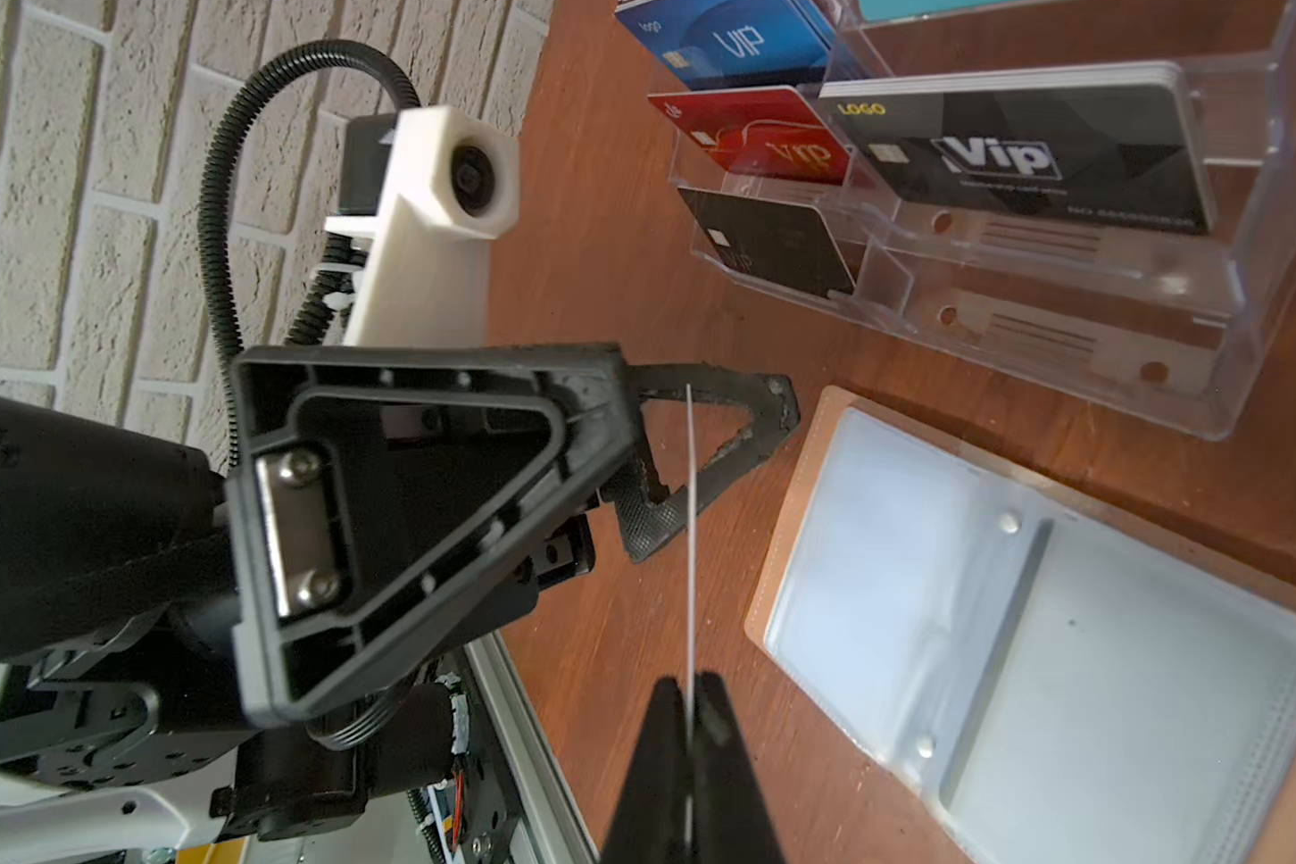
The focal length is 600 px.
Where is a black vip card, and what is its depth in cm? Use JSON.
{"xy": [1058, 150], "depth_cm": 13.8}
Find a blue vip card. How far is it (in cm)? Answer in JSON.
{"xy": [731, 24], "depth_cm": 20.0}
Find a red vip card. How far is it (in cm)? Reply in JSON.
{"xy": [760, 131], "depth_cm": 22.1}
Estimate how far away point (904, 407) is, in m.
0.221
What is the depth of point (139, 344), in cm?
52.7
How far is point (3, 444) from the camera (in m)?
0.144
